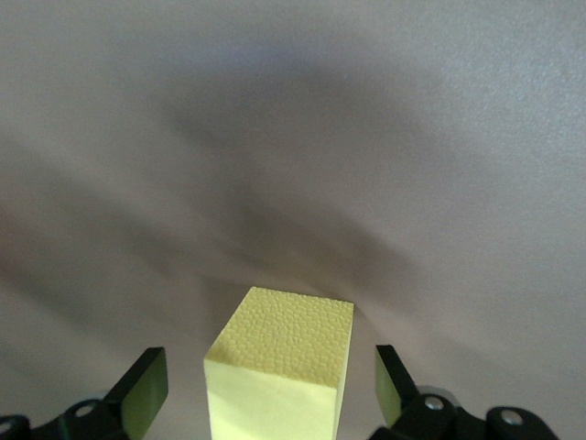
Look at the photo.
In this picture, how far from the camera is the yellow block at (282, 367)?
The yellow block at (282, 367) appears at a camera distance of 14.9 cm.

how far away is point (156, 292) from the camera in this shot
The range from the camera to point (156, 292) is 22.7 cm.

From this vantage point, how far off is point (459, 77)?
Seen from the camera, point (459, 77) lies at a depth of 14.0 cm.

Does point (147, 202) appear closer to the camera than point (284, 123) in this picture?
No.

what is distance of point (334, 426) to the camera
The camera sees point (334, 426) at a depth of 15.3 cm.

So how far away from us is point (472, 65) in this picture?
Point (472, 65) lies at roughly 13.8 cm from the camera.

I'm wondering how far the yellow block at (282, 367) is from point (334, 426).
The distance from point (334, 426) to the yellow block at (282, 367) is 3.6 cm.

